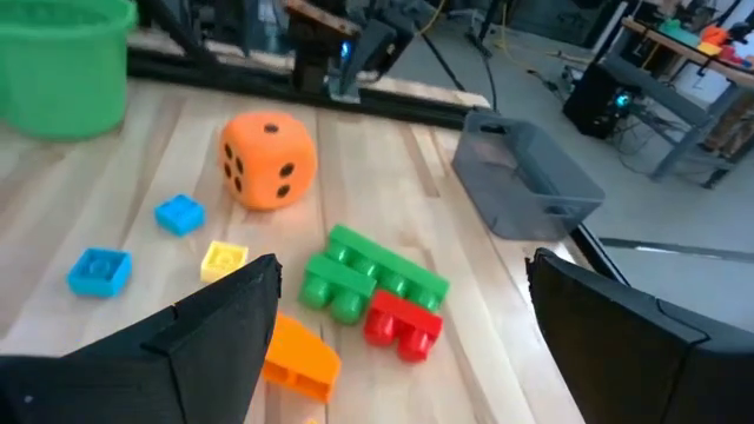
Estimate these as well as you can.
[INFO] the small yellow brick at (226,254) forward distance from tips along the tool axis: 20.5 cm.
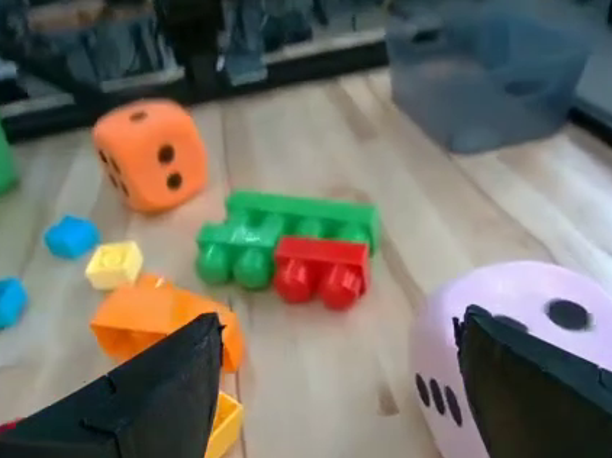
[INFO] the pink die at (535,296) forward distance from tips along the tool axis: 8.9 cm.
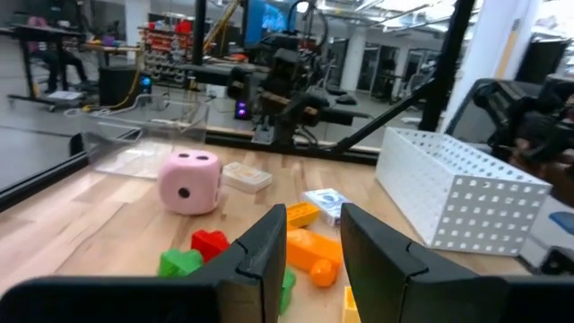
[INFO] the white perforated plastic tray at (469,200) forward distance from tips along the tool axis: 26.3 cm.
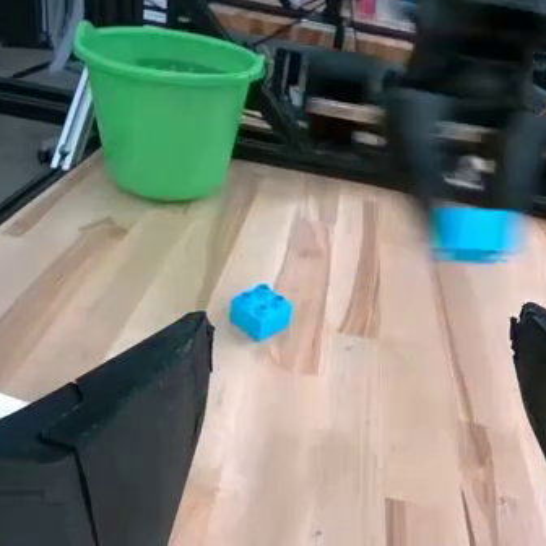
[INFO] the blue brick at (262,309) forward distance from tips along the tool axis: 23.2 cm.
